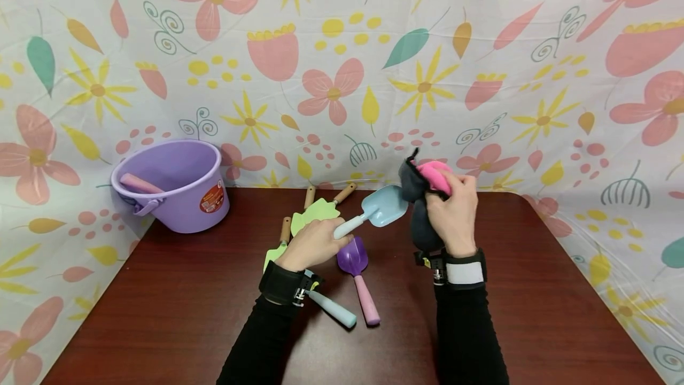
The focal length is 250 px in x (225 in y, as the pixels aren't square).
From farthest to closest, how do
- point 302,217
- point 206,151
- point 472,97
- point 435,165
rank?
point 206,151 > point 302,217 > point 472,97 > point 435,165

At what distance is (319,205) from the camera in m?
0.675

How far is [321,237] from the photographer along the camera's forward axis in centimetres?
40.9

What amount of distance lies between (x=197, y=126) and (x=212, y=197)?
18.5 centimetres

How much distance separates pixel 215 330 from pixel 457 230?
45.6cm

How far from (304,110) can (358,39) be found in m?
0.174

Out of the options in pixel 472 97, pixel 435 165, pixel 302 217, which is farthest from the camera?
pixel 302 217

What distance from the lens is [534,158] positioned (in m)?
0.620

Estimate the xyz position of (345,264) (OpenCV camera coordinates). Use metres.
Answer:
(0.028, 0.173, 0.549)

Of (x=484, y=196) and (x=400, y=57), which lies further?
(x=484, y=196)

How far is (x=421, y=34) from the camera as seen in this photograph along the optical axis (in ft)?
1.330

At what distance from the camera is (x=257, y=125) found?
557mm

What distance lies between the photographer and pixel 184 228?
0.615 meters

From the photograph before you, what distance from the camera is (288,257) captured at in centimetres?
38.7

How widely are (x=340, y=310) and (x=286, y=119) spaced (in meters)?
0.437

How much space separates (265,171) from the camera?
682 millimetres

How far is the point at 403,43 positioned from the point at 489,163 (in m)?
0.400

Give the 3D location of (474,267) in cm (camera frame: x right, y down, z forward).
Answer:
(19.6, 11.6, 35.0)

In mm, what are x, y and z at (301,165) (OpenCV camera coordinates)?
(-82, -78, 659)

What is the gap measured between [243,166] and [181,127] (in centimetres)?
17.0

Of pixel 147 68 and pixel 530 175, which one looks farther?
pixel 530 175

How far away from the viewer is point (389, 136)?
0.575 m

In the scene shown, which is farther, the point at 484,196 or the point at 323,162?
the point at 484,196
